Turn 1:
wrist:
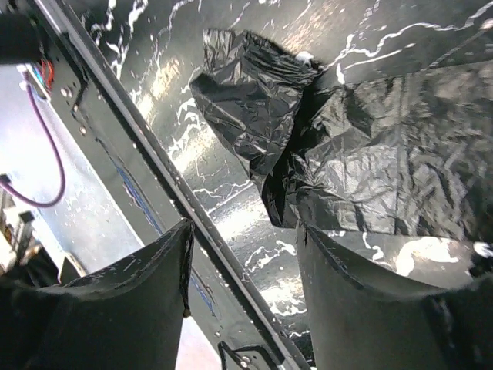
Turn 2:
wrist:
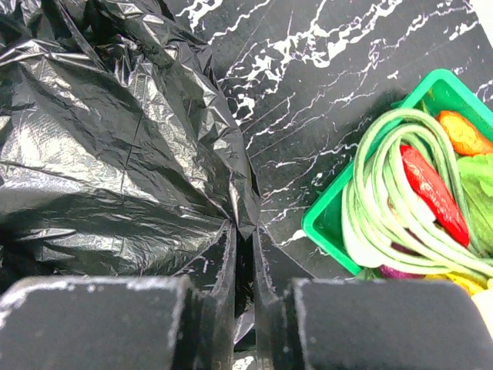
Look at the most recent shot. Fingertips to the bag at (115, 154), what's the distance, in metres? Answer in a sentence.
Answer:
The gap between the jaw tips and the bag at (115, 154) is about 0.074 m.
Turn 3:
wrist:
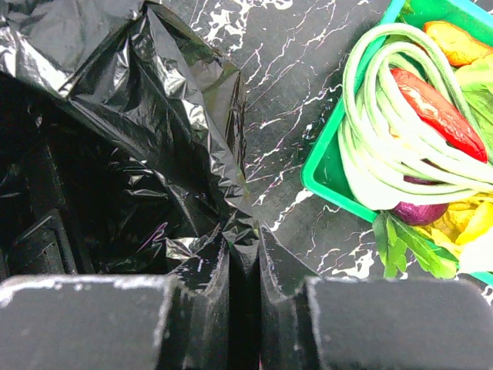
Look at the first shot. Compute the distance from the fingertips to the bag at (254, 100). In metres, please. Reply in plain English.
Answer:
Straight-line range from the fingertips to the bag at (254, 100): 0.128 m.
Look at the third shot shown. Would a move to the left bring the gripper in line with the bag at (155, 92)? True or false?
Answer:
True.
